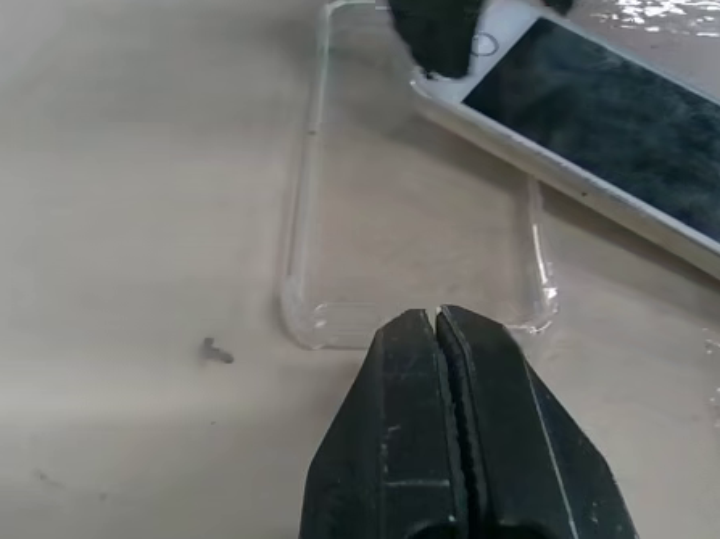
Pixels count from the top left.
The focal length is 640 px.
Does the gap between the lens and the case at (408,240) exceed 7 centimetres? Yes or no? Yes
Less than 10 centimetres between the lens and the phone at (664,140)? Yes or no? No
Along the viewing direction, how far away is the spot at pixel (715,338)? I need it in centimetres. Leave out the unit. 13.9
For this image, determine the depth of the spot at pixel (177,343). I need it in centimetres. Leave out the unit. 13.7
Determine the distance from the spot at pixel (572,229) to the spot at pixel (348,475). I need it in centimetres. Leave out the unit. 11.3
